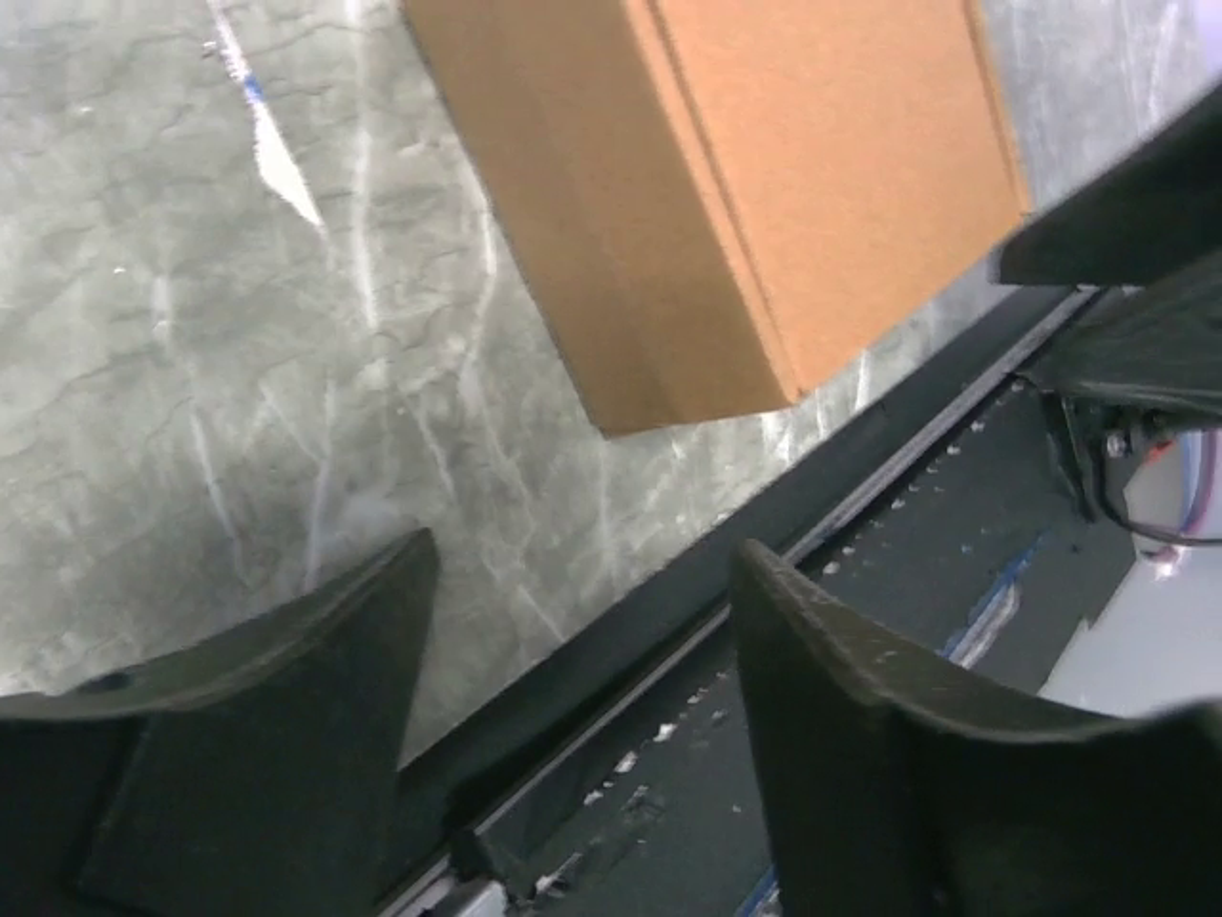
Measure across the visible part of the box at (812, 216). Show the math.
True span ~ 12.8 cm
Edges: (499, 216), (1020, 216)
Apparent span = 1020 - 499 = 521 px
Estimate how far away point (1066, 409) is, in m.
0.320
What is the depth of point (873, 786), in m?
0.068
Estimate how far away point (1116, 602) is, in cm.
35.5
